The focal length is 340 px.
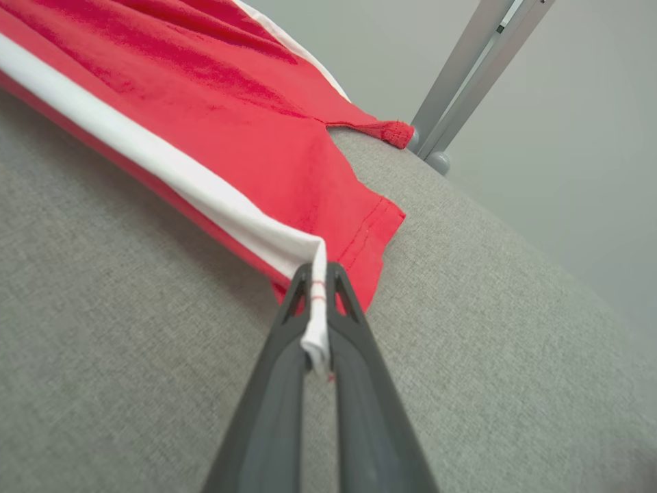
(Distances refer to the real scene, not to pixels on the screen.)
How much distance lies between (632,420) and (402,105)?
20.23 inches

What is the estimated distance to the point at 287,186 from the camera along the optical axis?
7.57 inches

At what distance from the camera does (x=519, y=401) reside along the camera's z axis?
0.580 ft

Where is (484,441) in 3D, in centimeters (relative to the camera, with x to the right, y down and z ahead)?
(7.1, 8.9, 15.6)

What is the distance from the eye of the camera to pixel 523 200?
53.6cm

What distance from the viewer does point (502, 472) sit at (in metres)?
0.151

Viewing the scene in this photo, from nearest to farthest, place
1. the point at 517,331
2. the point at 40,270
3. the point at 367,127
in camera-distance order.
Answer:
the point at 40,270
the point at 517,331
the point at 367,127

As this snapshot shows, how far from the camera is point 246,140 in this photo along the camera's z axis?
203 mm

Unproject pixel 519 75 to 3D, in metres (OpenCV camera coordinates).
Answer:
(0.255, -0.229, 0.461)

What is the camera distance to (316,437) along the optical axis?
13.0cm

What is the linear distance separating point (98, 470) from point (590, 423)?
0.767 ft

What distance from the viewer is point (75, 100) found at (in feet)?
0.440

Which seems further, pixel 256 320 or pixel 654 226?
pixel 654 226

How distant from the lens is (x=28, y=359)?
114 mm

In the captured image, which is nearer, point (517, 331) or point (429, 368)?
point (429, 368)

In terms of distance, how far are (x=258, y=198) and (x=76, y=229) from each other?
0.087 meters

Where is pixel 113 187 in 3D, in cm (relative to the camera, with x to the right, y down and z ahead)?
(-11.1, -3.0, 16.6)

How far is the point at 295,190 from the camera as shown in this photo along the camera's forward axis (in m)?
0.193

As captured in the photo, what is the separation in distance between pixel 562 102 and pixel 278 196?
449 millimetres

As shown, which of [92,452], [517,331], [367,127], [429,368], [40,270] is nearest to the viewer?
[92,452]

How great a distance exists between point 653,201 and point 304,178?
0.489 metres

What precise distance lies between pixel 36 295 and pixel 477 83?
0.559m

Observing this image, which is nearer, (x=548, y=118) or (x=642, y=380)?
(x=642, y=380)
